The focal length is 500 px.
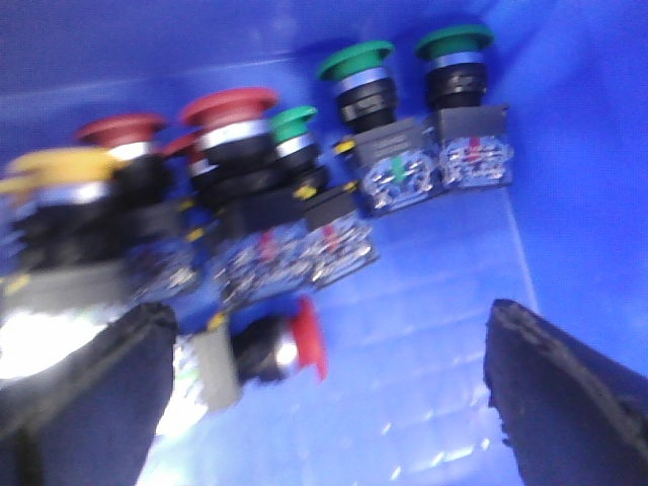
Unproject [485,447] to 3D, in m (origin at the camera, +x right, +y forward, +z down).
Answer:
(0.080, 0.250, 0.113)

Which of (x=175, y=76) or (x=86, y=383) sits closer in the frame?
(x=86, y=383)

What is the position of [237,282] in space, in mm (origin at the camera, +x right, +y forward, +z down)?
(-34, 192, 24)

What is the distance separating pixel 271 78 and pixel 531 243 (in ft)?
0.516

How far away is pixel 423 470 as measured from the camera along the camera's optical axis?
24.4 cm

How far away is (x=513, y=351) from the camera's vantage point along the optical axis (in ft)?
0.291

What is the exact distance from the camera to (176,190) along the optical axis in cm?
21.8

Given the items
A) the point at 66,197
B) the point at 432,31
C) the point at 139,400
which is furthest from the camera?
the point at 432,31

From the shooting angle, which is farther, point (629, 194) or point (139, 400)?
point (629, 194)

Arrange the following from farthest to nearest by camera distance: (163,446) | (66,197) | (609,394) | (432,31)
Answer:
(432,31), (163,446), (66,197), (609,394)

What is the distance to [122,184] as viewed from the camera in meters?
0.204

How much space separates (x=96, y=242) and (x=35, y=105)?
0.089 metres

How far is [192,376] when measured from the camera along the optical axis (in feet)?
0.676

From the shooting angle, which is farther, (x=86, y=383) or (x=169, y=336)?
(x=169, y=336)

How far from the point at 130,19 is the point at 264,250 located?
100mm

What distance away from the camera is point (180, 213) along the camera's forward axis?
0.690 ft

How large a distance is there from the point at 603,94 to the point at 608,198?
4.2 centimetres

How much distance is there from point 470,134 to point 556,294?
0.091 meters

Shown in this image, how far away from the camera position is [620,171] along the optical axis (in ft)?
0.644

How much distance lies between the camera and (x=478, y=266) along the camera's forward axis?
0.261 meters

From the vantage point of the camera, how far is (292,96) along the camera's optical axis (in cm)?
25.0

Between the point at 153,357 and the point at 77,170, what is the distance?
10.6 cm

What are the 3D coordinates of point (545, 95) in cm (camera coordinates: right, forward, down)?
(9.9, 22.5, -5.6)
